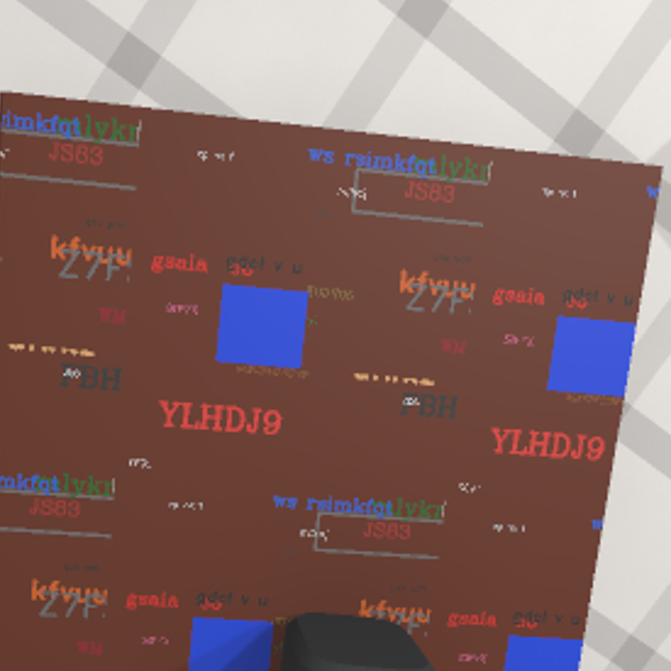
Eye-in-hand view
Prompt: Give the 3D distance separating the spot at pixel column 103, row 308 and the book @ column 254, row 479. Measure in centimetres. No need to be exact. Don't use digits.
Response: five centimetres

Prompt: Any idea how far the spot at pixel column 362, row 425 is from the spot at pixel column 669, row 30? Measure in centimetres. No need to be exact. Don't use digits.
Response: eleven centimetres

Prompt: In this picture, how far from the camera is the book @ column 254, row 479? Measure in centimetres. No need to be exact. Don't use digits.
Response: twenty-two centimetres

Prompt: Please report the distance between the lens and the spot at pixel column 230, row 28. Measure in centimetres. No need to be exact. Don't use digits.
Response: twenty-two centimetres

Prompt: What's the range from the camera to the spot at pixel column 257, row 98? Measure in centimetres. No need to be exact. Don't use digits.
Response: twenty-two centimetres

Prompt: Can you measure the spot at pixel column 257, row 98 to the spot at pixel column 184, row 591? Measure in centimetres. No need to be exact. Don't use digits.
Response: eleven centimetres

